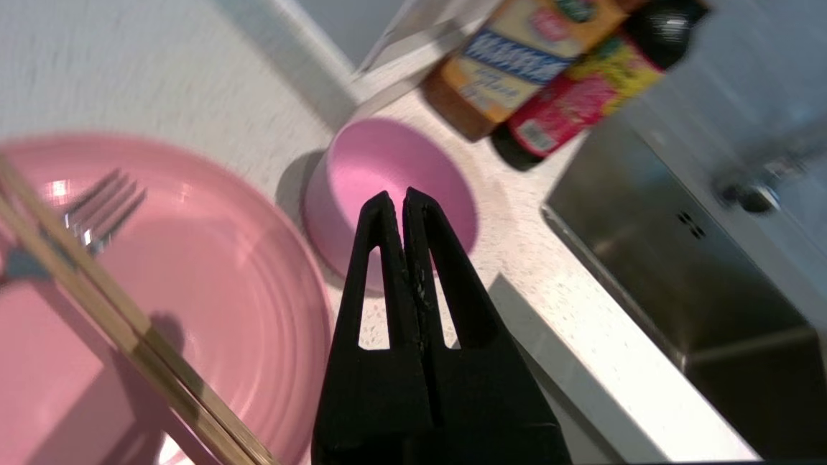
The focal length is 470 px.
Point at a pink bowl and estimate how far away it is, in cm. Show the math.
Pixel: (381, 157)
Edge pixels: (303, 208), (463, 177)
Size in the image = √((463 − 303)² + (208 − 177)²) = 163 px
Physical size ≈ 12.1 cm
Distance = focal length × physical size / size in the image = 470 × 12.1 / 163 = 34.9 cm
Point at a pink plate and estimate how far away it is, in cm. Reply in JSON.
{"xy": [33, 404], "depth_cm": 20.3}
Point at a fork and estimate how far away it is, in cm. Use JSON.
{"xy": [97, 214], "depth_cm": 25.6}
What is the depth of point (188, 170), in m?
0.286
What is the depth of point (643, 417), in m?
0.408
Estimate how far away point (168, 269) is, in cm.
26.2
